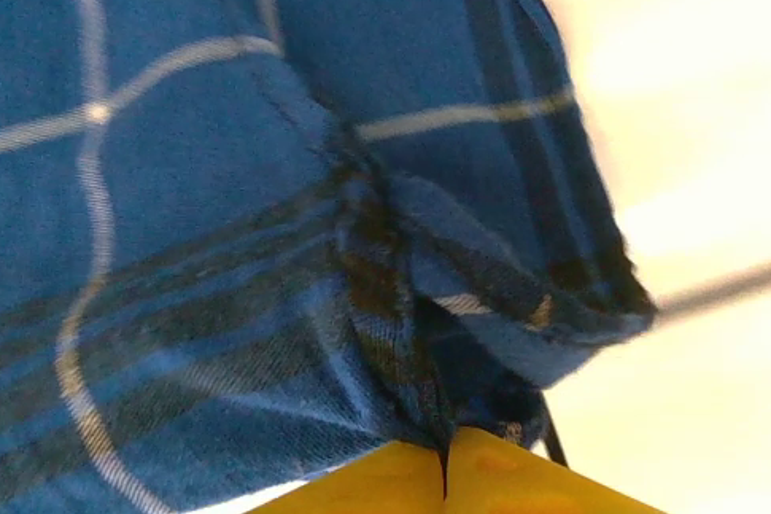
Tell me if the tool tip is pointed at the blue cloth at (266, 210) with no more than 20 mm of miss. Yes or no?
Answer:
No.
